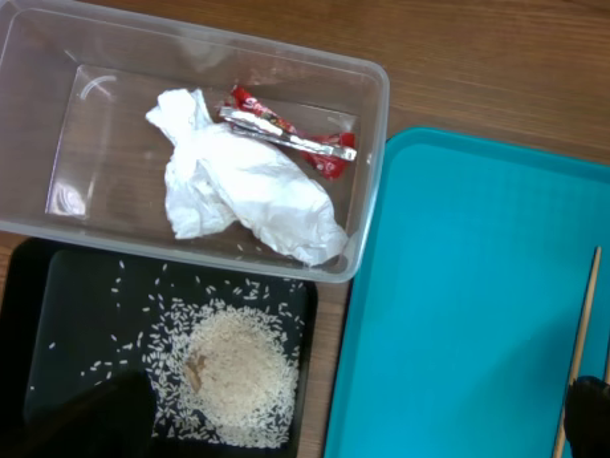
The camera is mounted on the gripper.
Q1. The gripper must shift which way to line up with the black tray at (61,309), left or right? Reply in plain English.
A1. Looks like left.

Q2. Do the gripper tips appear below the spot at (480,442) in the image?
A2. No.

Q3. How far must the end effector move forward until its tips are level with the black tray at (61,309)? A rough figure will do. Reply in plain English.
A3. That'd be 26 cm.

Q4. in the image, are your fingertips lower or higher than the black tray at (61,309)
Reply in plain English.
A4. In the image, the fingertips appear lower than the black tray at (61,309).

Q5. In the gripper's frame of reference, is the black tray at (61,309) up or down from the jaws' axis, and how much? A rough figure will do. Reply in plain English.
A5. Move the gripper 17 cm down.

